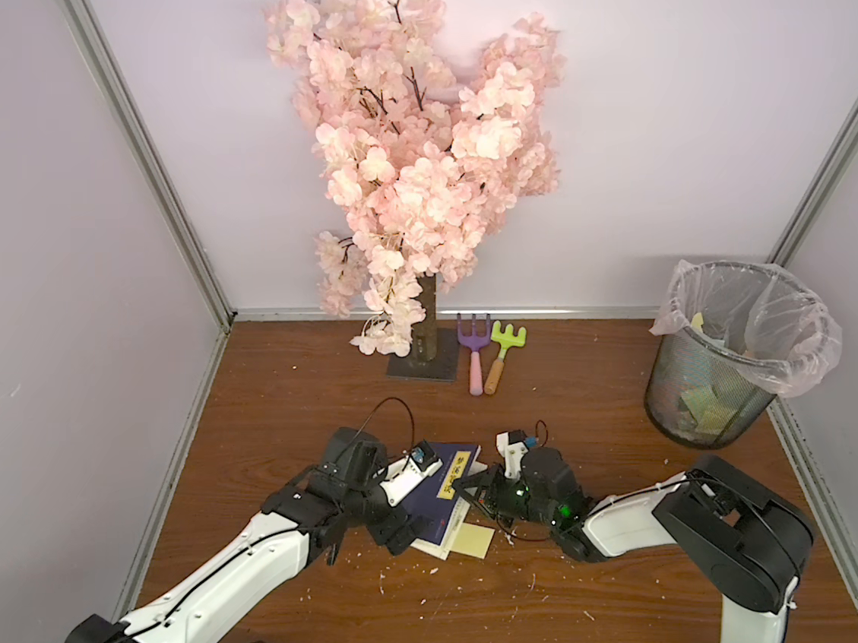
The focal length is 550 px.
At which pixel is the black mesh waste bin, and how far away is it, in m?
(697, 394), 0.941 m
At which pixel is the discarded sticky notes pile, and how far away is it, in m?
(712, 416), 0.917 m
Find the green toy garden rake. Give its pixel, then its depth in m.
(504, 340), 1.189 m
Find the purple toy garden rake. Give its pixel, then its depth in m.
(474, 341), 1.187 m
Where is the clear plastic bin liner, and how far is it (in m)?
(764, 322), 0.949 m
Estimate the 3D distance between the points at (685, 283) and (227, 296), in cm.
96.5
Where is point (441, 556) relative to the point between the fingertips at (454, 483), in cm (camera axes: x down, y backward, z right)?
11.3, 2.7, -2.0
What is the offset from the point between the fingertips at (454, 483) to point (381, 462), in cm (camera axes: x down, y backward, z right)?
-5.6, 12.0, -10.4
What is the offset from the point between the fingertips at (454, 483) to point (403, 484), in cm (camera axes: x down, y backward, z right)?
-3.3, 16.0, -6.9
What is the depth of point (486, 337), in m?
1.191
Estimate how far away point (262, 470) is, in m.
0.999
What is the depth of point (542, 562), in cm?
88.6
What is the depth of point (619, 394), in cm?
109.4
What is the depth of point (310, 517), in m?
0.600
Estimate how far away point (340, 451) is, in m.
0.655
